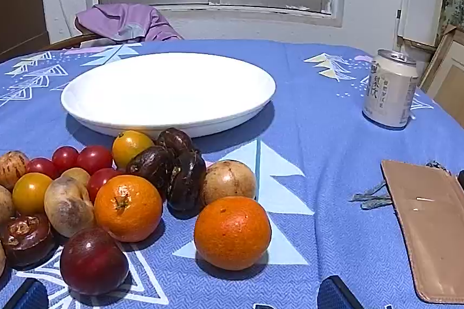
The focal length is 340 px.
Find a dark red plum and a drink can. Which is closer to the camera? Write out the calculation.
Dark red plum: pixel (94, 261), depth ≈ 17.6 cm
Drink can: pixel (391, 89), depth ≈ 33.1 cm
Depths: 17.6 < 33.1
Closer: dark red plum
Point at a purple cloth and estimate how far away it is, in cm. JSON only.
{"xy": [125, 23], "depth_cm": 112.2}
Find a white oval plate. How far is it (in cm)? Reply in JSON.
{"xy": [169, 93], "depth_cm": 42.5}
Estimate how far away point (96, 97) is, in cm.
41.5
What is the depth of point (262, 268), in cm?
20.4
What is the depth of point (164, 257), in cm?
21.7
